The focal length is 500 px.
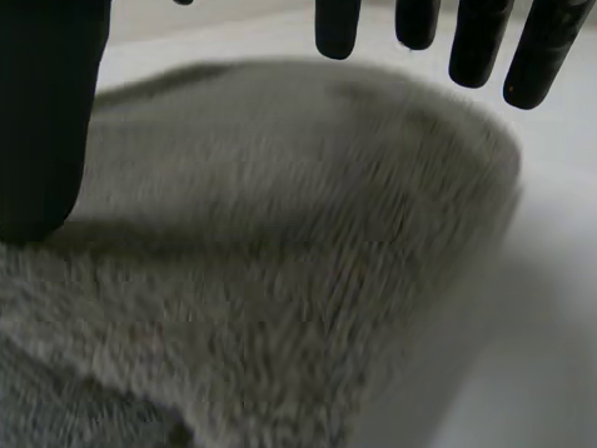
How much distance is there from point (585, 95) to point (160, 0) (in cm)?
57.3

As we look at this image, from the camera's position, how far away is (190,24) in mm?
751

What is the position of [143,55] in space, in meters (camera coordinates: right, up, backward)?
(-0.198, 0.215, -0.633)

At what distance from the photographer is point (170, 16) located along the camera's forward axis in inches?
28.68

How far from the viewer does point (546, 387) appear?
0.671ft

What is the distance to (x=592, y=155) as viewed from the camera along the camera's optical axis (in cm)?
36.0

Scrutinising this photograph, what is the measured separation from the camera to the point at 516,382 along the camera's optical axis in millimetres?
209

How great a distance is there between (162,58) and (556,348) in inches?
21.50

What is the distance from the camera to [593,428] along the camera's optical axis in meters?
0.188

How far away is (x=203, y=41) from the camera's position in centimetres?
66.5

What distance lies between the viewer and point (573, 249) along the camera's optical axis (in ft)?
0.888

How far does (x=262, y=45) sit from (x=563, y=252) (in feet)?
1.524

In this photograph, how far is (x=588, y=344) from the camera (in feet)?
0.714

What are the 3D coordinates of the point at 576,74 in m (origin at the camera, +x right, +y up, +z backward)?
(0.285, 0.154, -0.489)

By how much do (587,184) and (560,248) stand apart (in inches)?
3.24

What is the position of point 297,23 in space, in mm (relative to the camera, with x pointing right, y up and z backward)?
(-1, 307, -748)
